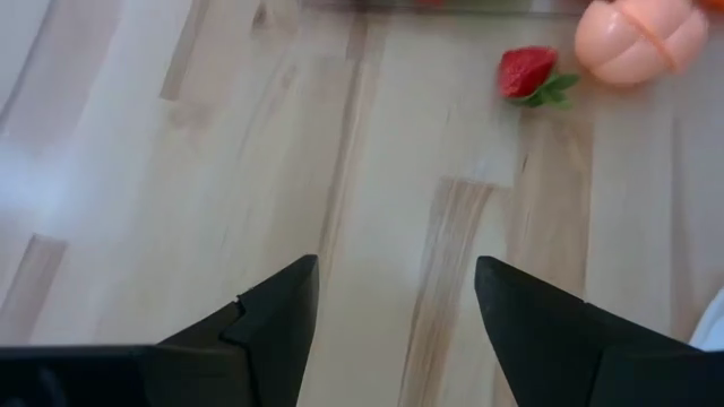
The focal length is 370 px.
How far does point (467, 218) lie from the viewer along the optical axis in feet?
0.667

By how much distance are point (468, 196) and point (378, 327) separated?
0.087 m

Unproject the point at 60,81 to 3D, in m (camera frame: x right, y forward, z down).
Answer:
(-0.193, 0.229, -0.079)

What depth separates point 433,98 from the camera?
0.721 ft

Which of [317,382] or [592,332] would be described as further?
[317,382]

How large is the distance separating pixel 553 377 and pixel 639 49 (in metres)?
0.193

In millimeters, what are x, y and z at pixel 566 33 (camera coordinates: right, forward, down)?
(126, 228, -109)

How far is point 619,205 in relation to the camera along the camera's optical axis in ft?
0.666

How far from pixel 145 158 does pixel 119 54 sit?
7.6 cm

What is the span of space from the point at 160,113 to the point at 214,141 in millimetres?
41

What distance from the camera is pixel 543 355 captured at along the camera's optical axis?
0.073m

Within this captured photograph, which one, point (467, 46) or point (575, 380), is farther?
point (467, 46)

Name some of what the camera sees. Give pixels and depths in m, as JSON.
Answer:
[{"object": "small strawberry", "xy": [528, 71], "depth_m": 0.196}, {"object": "peach toy", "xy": [639, 41], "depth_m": 0.184}]

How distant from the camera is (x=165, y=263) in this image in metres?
0.202

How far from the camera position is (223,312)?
0.228 ft

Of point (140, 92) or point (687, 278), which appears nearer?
point (687, 278)

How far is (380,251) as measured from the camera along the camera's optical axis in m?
0.200

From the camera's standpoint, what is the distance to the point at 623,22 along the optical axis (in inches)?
7.27
